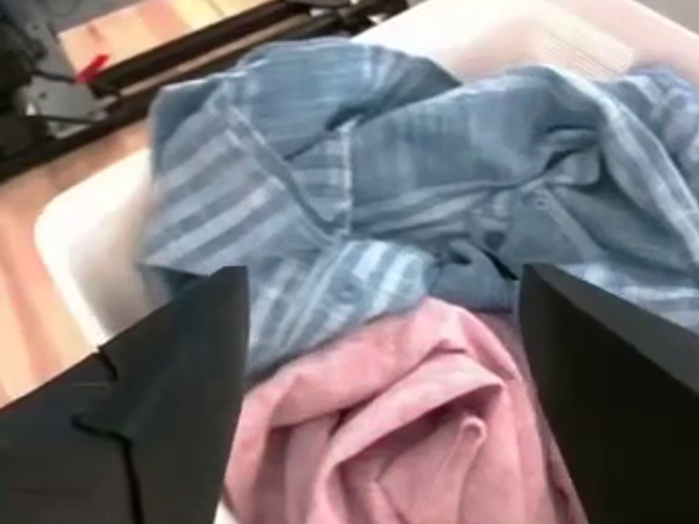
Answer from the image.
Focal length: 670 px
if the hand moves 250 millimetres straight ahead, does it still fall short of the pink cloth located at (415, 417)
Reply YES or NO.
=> NO
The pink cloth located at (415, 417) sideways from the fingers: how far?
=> right by 28 millimetres
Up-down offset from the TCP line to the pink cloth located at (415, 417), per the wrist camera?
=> down by 168 millimetres
